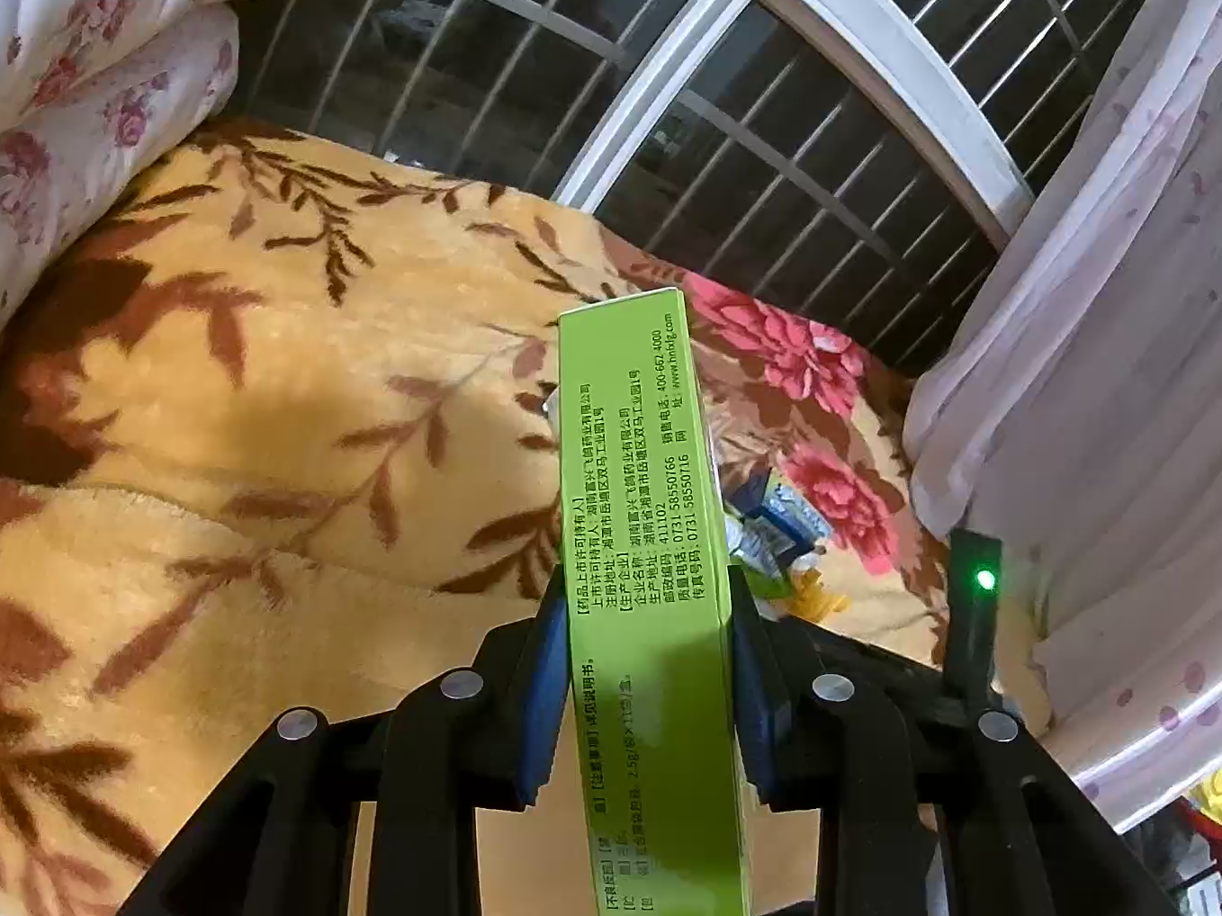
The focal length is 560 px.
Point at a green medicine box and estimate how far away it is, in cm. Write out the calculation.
Position in the image: (639, 551)
Opposite edges: (568, 622), (732, 609)
Size in pixels = sqrt((732 - 568)^2 + (622 - 609)^2) = 165 px
Physical size ≈ 3.2 cm
Distance = focal length * physical size / size in pixels = 560 * 3.2 / 165 = 10.9 cm
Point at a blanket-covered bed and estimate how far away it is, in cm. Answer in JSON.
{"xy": [243, 443], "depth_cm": 22.7}
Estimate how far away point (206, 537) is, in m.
0.17
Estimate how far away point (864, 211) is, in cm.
85.9
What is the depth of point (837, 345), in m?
0.89
